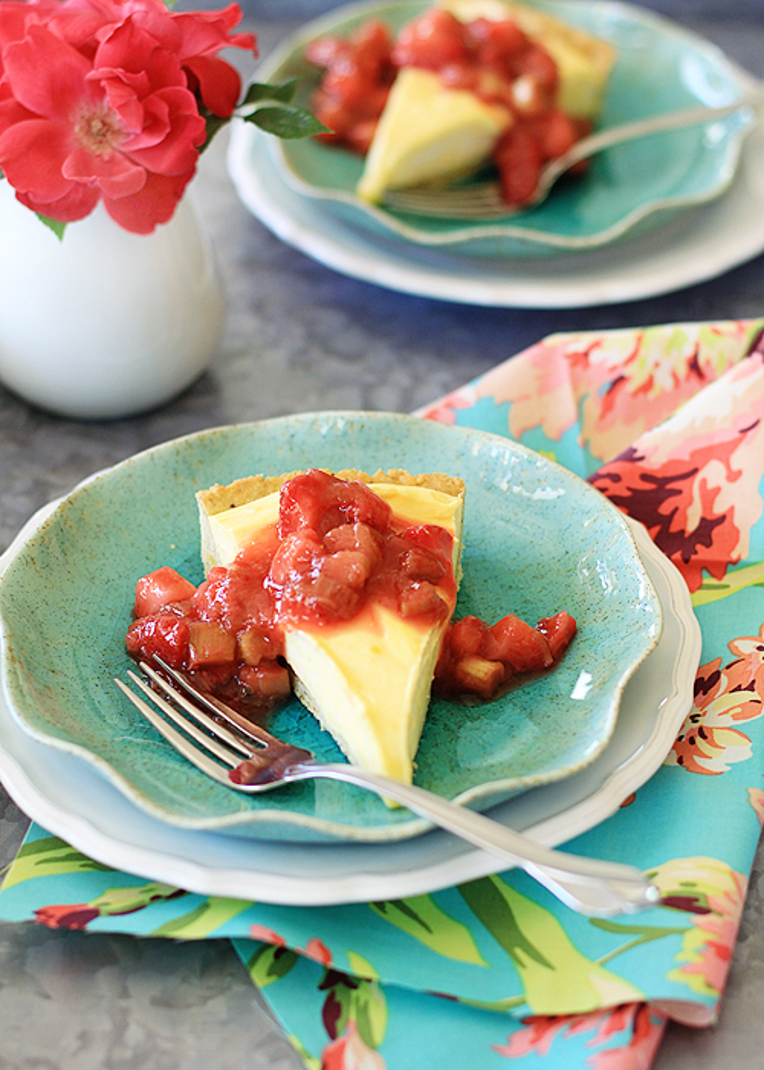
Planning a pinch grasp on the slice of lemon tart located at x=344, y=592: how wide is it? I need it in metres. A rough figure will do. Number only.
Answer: 0.08
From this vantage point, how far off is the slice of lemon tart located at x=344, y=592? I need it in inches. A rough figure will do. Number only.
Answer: 20
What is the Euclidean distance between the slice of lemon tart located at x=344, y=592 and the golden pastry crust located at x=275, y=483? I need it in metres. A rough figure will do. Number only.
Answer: 0.08
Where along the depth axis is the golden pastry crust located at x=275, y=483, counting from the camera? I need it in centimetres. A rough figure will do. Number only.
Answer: 57
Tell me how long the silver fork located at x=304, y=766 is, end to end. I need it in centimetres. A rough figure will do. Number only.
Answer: 17
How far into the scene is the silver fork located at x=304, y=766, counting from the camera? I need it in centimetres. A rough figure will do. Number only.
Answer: 49
